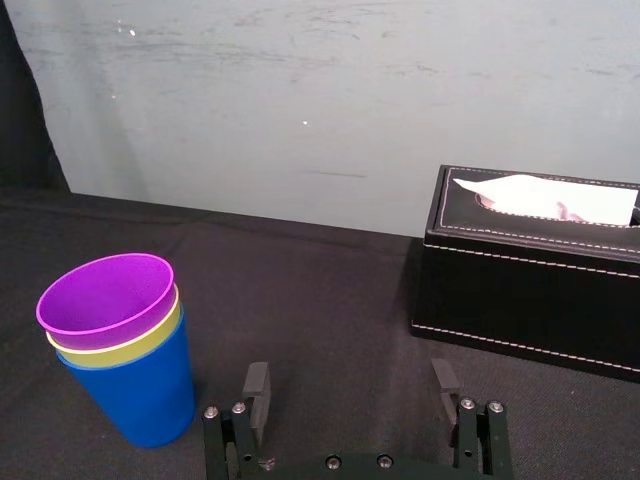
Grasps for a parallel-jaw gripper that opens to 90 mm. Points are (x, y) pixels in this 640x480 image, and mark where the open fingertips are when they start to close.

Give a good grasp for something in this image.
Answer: [[34, 369], [200, 300]]

